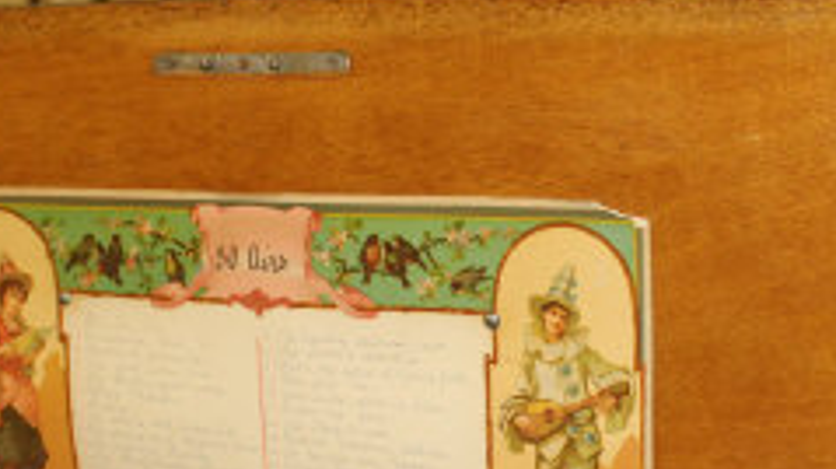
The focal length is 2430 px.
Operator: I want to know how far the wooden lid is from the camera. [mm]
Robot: about 788 millimetres
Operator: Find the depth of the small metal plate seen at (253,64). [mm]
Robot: about 829 millimetres
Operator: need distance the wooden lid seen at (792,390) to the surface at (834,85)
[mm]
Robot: about 99 millimetres
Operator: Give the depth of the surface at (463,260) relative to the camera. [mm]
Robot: about 813 millimetres
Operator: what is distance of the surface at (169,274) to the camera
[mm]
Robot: about 859 millimetres
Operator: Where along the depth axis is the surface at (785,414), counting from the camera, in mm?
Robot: about 791 millimetres
